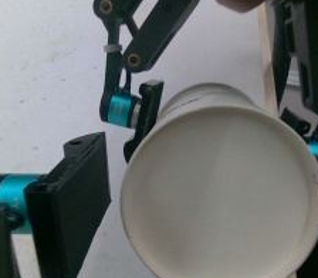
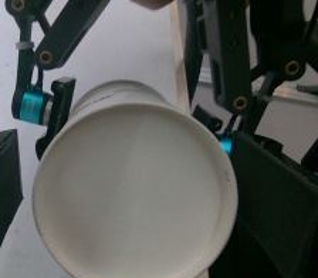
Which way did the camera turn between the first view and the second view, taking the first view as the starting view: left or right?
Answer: Right.
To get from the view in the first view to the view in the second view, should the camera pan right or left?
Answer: Right.
